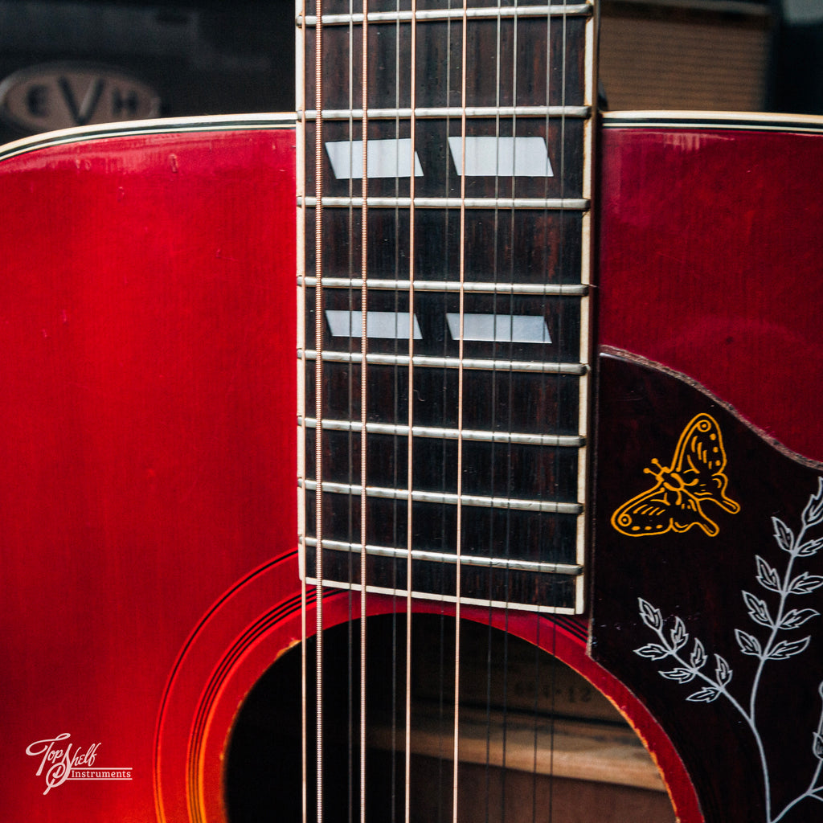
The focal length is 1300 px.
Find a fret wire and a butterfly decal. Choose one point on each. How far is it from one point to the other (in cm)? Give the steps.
Fret wire: pixel (456, 203), depth ≈ 25.9 cm
Butterfly decal: pixel (682, 486), depth ≈ 26.0 cm
Difference across the image ≈ 7.2 cm
Depth difference = 26.0 - 25.9 = 0.1 cm
Distance = sqrt(difference across the image^2 + depth difference^2) = sqrt(7.2^2 + 0.1^2) = 7.2 cm
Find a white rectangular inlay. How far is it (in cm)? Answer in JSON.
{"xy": [500, 328], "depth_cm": 26.2}
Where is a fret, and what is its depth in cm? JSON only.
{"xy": [457, 286], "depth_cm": 26.2}
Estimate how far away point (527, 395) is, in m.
0.263
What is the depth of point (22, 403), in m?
0.296
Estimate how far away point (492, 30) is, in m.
0.255
